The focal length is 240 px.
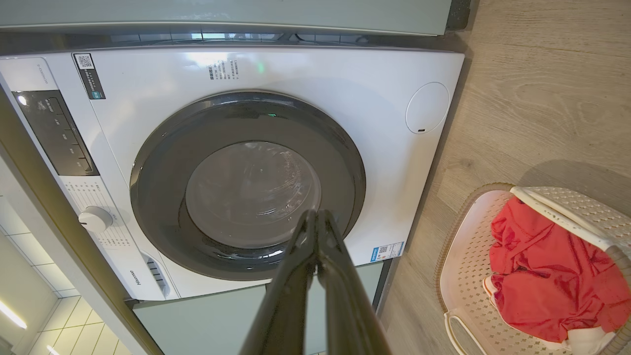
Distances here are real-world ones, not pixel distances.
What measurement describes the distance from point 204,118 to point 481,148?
56.3cm

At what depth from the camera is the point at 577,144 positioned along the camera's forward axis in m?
0.35

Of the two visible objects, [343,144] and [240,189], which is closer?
[343,144]

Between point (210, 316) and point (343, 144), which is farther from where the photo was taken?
point (210, 316)

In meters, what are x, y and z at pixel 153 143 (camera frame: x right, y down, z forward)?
(-0.276, -0.056, 0.418)

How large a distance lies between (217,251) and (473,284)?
562mm

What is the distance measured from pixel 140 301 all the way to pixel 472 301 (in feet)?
2.63

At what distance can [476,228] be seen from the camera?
0.42 meters

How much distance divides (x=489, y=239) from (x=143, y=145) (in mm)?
650

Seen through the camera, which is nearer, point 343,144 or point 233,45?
point 233,45

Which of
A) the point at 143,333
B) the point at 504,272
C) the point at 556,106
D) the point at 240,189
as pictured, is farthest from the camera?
the point at 143,333

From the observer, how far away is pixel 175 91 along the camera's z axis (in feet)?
1.35

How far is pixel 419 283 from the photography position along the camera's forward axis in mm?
783

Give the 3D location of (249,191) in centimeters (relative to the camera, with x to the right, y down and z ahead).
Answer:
(-14.7, 3.4, 56.4)

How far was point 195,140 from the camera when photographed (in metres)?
0.43

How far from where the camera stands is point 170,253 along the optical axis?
0.53 metres

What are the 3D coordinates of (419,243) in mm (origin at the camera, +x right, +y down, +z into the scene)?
(336, 212, 766)

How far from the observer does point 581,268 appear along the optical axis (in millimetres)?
314

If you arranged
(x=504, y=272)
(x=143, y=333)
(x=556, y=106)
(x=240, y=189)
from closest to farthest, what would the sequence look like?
(x=556, y=106) < (x=504, y=272) < (x=240, y=189) < (x=143, y=333)

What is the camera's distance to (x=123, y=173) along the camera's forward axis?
459 mm

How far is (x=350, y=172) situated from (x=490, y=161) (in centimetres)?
29.4

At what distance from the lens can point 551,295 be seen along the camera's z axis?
1.120ft

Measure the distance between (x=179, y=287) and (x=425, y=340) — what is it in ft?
2.53
